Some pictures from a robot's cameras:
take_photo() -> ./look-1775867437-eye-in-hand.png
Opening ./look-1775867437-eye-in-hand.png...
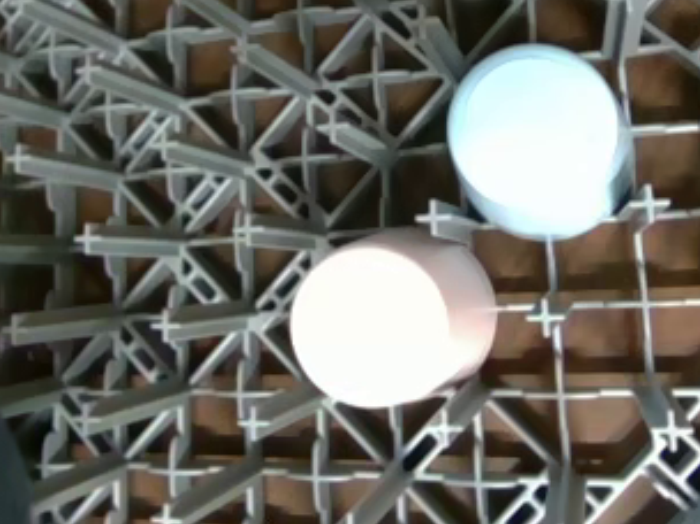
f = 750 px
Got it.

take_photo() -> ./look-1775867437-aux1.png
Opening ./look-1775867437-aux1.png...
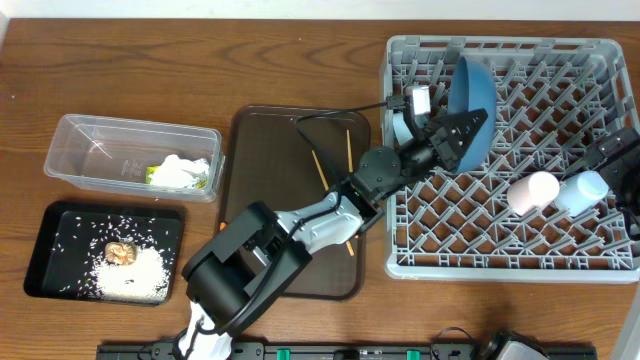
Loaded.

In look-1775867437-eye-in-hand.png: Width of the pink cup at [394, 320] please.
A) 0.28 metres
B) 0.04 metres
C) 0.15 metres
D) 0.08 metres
D
